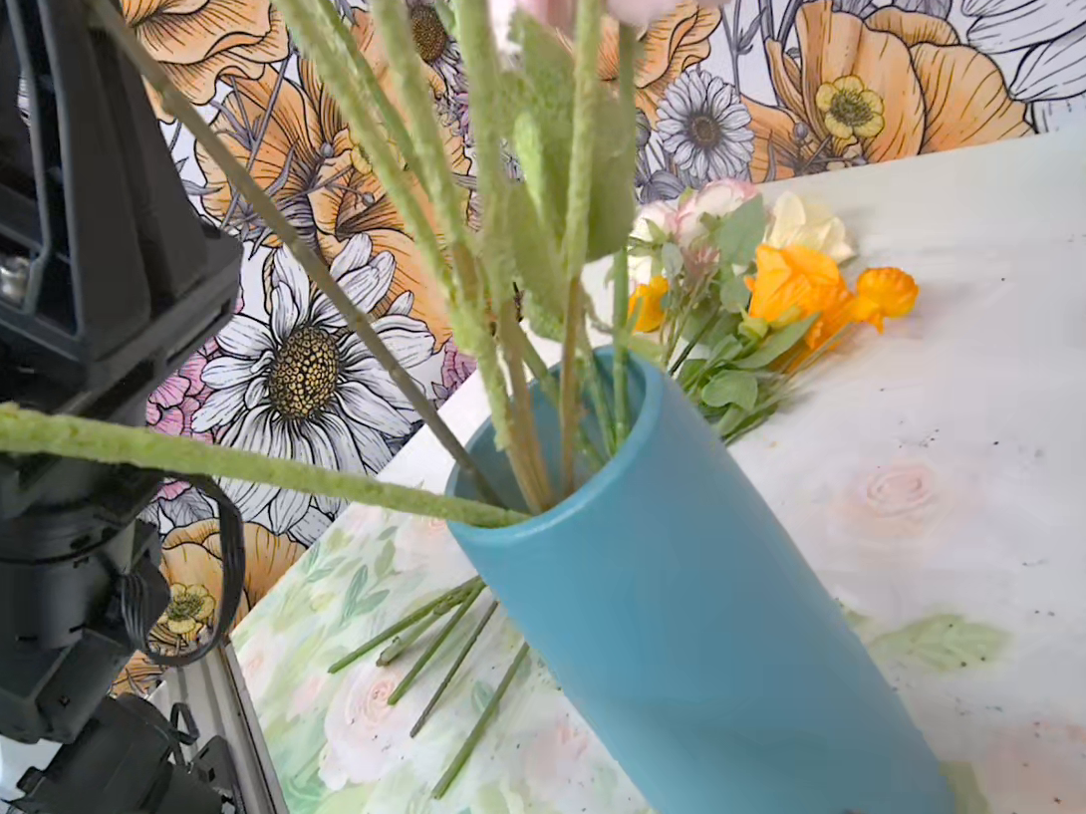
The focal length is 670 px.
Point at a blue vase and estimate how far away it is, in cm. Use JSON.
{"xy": [664, 597], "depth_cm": 16.4}
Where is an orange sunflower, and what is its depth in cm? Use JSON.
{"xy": [883, 91], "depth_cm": 57.6}
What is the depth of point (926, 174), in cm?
54.2
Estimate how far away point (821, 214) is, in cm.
52.3
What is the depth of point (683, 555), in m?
0.162
